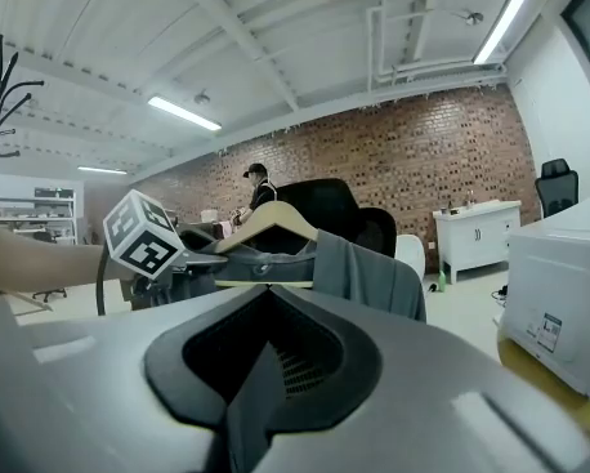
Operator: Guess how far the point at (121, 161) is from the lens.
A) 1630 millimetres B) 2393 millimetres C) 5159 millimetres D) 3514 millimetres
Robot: D
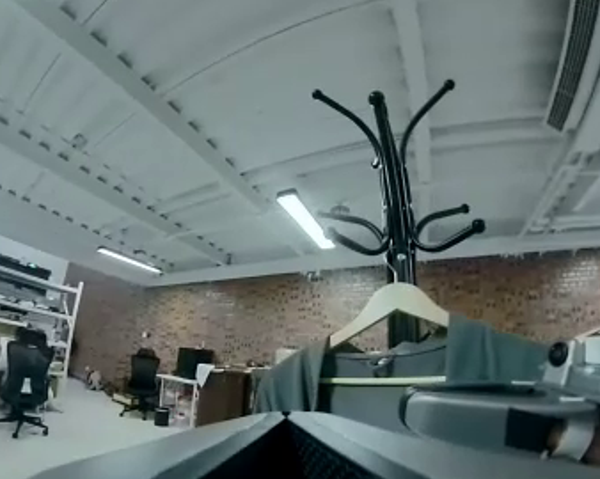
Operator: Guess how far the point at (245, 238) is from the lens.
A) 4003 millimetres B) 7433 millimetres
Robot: A
